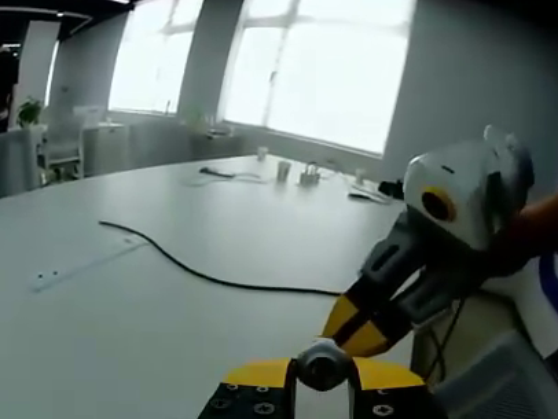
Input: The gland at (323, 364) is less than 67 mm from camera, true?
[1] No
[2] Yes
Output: 1
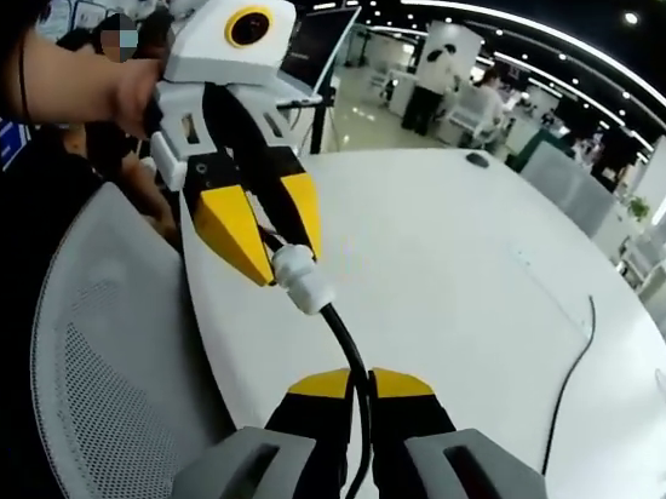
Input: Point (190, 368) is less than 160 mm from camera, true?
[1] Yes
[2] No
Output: 2
